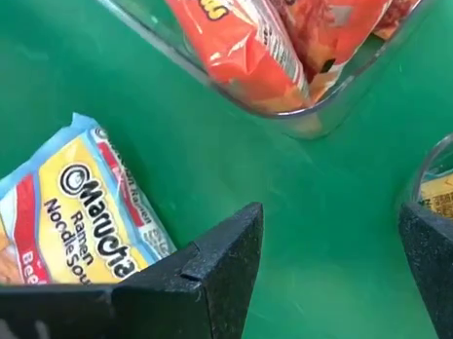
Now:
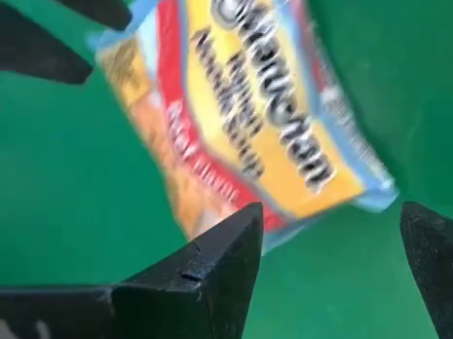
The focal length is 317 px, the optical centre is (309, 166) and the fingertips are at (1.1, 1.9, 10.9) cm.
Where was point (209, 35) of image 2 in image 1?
[57, 202]
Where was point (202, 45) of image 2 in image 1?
[51, 209]
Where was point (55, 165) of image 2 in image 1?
out of view
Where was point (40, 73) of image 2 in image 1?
out of view
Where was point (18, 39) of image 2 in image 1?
out of view
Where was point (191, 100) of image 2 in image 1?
[40, 249]
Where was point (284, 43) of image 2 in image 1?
[110, 202]
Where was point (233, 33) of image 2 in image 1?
[74, 200]
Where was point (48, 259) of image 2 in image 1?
out of view
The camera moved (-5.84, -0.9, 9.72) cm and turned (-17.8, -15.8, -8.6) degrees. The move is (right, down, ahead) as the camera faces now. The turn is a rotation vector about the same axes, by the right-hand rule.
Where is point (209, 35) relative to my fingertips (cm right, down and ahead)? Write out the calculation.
Match in image 1: (57, 202)
Lens distortion: small
Without the rotation = (57, 202) rotated by (17.8, 15.8, 8.6) degrees = (177, 77)
Parallax in y = 77 - 35 = 42 px
Pixels from centre = 77 - 166 = -89 px
Depth = (focal length · move down - pixels from centre · move ahead) / parallax = (317 · (-0.9) - (-89) · 9.72) / 42 = (-285.3 - (-865.08)) / 42 = 579.78 / 42 = 13.8 cm
Right of the camera = (x - centre x) · depth / focal length = (209 - 309) · 13.8 / 317 = -4.4 cm
Down from the camera = (y - centre y) · depth / focal length = (35 - 166) · 13.8 / 317 = -5.7 cm
Offset = (right, down, depth) - fingertips = (-4.4, -5.7, 13.8) - (1.1, 1.9, 10.9) = (-5.5, -7.6, 2.9) cm
Between the fingers? no
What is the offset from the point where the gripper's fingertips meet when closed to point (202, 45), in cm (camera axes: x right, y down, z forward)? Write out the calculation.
Match in image 1: (51, 209)
Lens distortion: small
Without the rotation = (51, 209) rotated by (17.8, 15.8, 8.6) degrees = (172, 82)
Parallax in y = 82 - 45 = 37 px
Pixels from centre = 82 - 166 = -84 px
Depth = (focal length · move down - pixels from centre · move ahead) / parallax = (317 · (-0.9) - (-84) · 9.72) / 37 = (-285.3 - (-816.48)) / 37 = 531.18 / 37 = 14.4 cm
Right of the camera = (x - centre x) · depth / focal length = (202 - 309) · 14.4 / 317 = -4.9 cm
Down from the camera = (y - centre y) · depth / focal length = (45 - 166) · 14.4 / 317 = -5.5 cm
Offset = (right, down, depth) - fingertips = (-4.9, -5.5, 14.4) - (1.1, 1.9, 10.9) = (-6.0, -7.4, 3.5) cm
Between the fingers? no
